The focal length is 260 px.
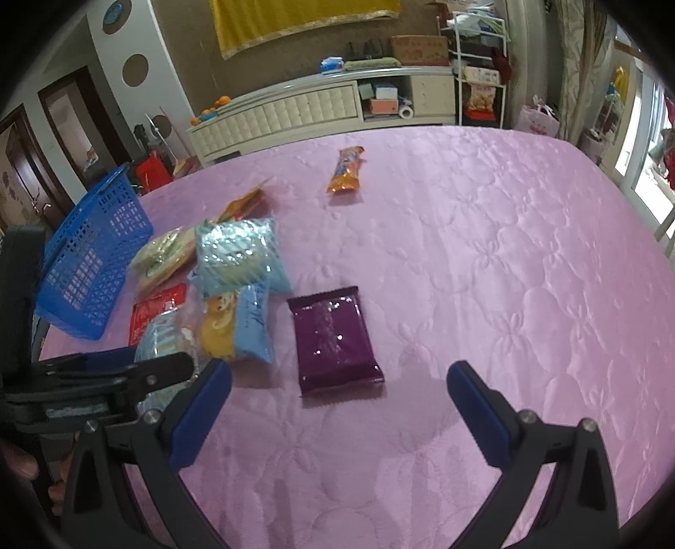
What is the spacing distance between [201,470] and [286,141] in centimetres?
161.9

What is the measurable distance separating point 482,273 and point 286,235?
8.08 inches

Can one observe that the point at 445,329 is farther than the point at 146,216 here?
No

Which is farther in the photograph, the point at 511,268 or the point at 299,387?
the point at 511,268

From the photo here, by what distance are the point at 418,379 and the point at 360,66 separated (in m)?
1.513

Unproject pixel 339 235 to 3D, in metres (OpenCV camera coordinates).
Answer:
(0.000, -0.052, 0.262)

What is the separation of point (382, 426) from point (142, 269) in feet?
1.075

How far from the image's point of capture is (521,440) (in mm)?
54

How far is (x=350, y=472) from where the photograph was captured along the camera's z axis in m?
0.139

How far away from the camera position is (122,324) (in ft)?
0.841

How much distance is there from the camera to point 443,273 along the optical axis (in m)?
0.214

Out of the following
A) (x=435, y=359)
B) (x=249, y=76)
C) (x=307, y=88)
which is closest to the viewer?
(x=435, y=359)

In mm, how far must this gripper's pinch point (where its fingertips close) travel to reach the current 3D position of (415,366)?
72

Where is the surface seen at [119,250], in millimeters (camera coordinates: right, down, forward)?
(-317, -52, 268)

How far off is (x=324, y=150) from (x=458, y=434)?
42.4 centimetres

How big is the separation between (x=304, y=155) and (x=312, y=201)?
0.483 feet

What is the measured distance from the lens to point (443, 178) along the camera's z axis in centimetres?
29.4

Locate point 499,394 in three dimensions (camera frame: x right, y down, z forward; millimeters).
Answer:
(59, 39, 75)

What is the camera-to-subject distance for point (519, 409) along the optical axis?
0.136 metres

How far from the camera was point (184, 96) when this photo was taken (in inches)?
49.32

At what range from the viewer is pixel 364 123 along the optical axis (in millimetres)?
1284

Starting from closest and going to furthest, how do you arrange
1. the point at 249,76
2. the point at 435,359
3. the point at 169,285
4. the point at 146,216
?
the point at 435,359 → the point at 169,285 → the point at 146,216 → the point at 249,76

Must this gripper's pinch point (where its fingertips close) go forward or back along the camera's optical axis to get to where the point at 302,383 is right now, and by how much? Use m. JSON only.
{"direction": "forward", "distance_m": 0.045}

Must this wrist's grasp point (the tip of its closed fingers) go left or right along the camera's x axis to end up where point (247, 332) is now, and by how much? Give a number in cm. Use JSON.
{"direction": "left", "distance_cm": 7.0}

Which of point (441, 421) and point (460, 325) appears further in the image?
point (460, 325)

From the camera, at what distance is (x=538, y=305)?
0.177m

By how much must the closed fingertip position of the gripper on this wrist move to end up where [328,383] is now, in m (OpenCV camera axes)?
(-0.008, 0.030, 0.041)
